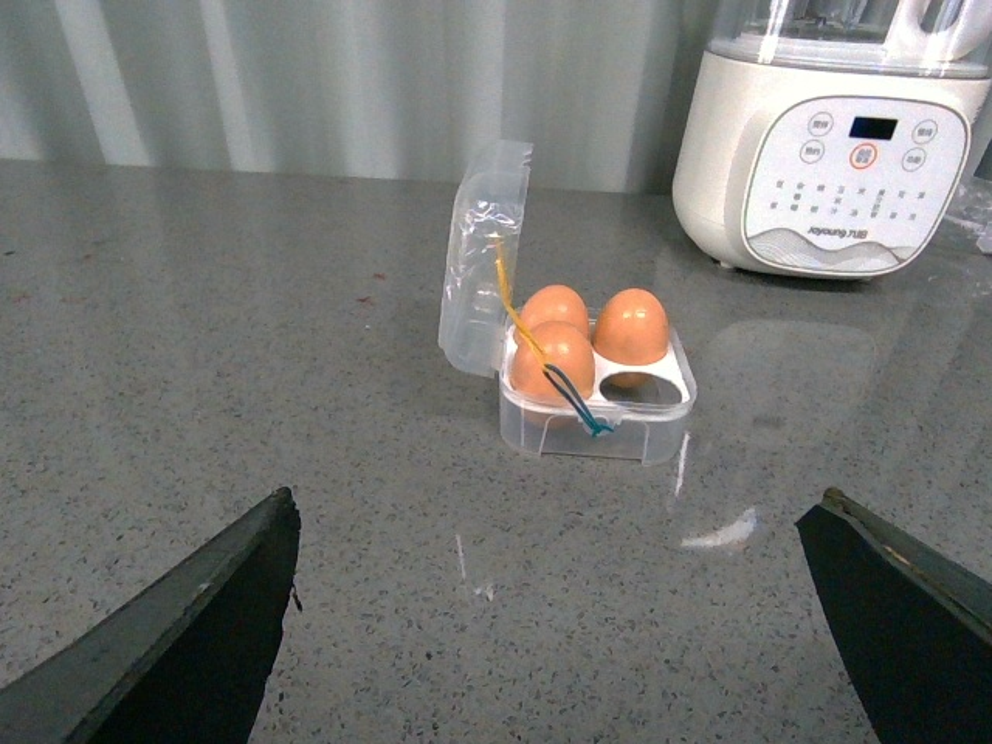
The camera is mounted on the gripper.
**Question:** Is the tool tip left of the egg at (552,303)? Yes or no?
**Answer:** Yes.

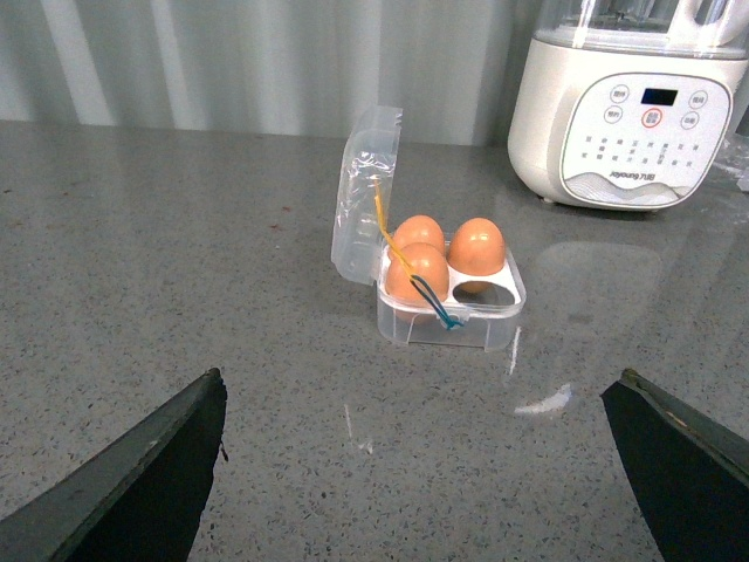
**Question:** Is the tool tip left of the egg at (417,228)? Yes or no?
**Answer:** Yes.

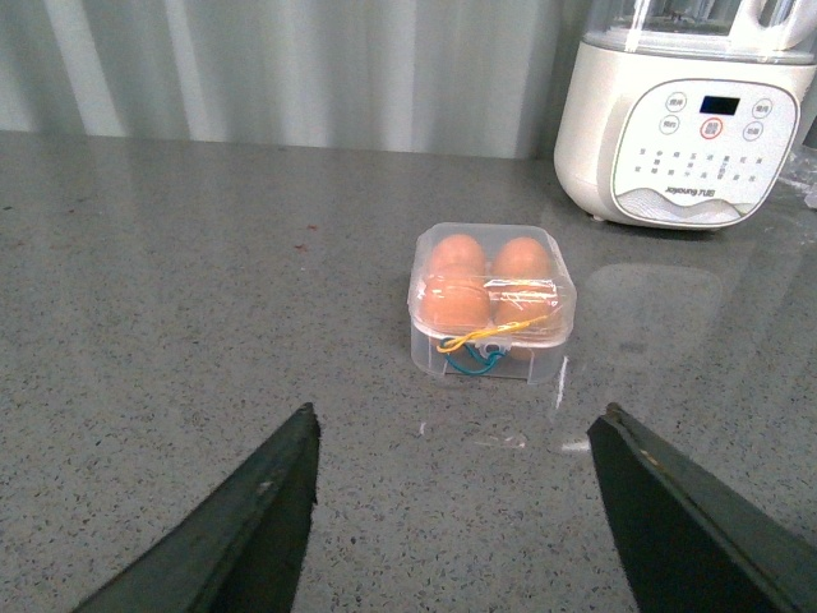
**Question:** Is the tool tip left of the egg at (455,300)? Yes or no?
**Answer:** Yes.

